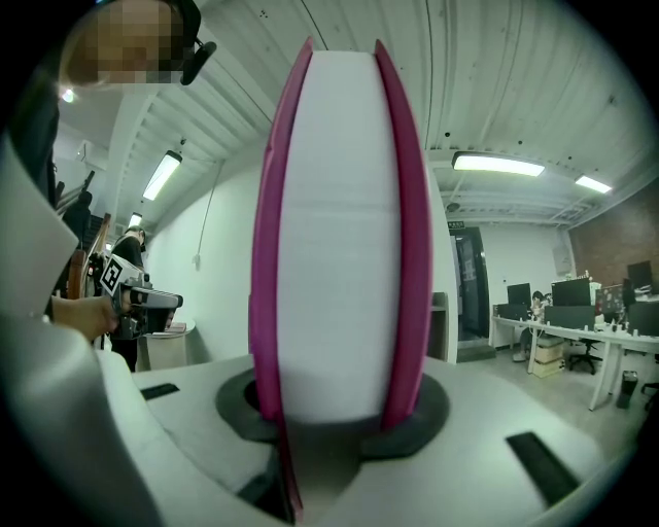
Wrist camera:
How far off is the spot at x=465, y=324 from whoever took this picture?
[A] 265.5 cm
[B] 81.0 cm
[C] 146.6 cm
[A]
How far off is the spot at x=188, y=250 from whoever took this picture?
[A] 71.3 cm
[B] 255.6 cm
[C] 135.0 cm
[C]
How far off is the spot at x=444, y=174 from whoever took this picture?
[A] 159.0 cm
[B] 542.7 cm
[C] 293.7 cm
[A]
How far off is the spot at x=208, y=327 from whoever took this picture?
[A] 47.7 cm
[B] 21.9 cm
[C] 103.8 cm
[C]
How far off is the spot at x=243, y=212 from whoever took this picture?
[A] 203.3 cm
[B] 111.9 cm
[B]
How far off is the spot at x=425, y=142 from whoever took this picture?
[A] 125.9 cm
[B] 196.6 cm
[A]
